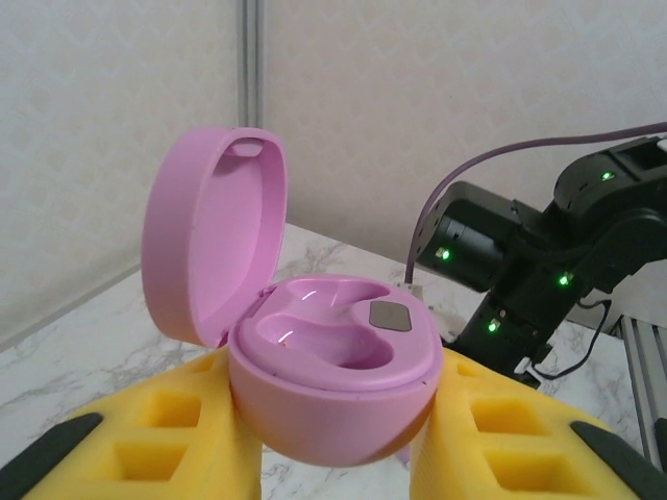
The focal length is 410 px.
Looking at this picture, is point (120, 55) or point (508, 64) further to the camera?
point (508, 64)

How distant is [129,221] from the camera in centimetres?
62.5

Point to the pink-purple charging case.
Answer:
[331,365]

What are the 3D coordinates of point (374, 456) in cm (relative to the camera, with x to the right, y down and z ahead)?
(0.7, 3.3, 6.4)

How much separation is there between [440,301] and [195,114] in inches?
19.94

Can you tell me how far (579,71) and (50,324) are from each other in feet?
2.542

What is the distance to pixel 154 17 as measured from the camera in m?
0.544

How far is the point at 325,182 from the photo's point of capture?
804 mm

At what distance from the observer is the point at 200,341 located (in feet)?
0.230

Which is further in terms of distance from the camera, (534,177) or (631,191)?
(534,177)

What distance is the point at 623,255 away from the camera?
0.811ft

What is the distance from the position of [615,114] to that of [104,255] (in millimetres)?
753

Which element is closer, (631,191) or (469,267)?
(631,191)

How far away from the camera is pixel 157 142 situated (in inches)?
24.59

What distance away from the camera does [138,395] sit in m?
0.066

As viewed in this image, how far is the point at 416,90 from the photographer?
2.127 ft

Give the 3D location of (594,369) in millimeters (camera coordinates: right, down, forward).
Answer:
(360, 164, 550)

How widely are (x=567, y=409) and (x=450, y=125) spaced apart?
0.646 m
